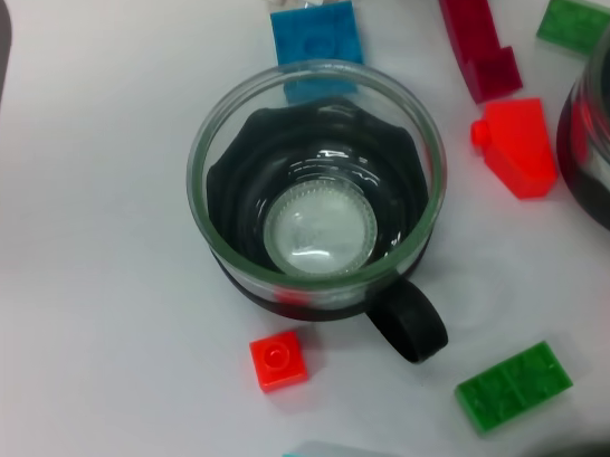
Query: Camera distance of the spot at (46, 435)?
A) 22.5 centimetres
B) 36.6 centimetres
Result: A
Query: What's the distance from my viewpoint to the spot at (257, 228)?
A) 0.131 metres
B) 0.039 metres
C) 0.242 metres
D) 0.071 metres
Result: C
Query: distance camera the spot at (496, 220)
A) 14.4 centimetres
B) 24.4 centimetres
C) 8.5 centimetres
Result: B
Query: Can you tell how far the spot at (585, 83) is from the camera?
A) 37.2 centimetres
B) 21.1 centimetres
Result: B
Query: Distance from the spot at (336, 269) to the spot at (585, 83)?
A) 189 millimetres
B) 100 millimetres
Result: B
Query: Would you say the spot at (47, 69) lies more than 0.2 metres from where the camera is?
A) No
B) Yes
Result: B
